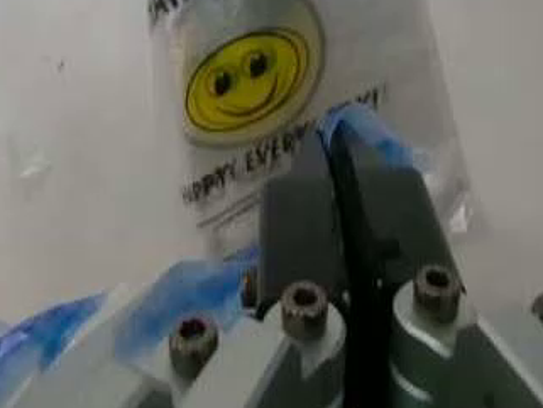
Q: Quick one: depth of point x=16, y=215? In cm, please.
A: 69.6 cm
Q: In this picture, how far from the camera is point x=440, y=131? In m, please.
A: 0.486 m
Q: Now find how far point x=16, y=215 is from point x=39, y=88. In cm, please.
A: 14.6 cm
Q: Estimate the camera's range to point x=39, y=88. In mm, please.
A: 620 mm
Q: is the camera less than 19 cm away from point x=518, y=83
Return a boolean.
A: false
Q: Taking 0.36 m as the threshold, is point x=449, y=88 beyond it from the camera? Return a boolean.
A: true
